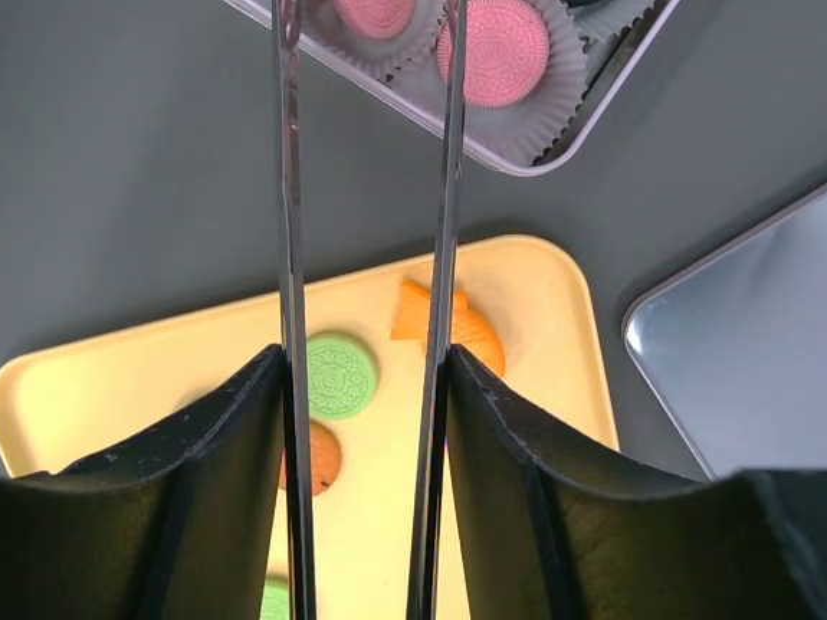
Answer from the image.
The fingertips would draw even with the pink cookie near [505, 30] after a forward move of 14cm.
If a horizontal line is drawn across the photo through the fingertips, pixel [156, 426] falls below it.
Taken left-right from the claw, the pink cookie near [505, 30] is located 5cm right.
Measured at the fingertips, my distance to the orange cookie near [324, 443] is 15cm.
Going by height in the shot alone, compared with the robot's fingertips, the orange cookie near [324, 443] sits lower.
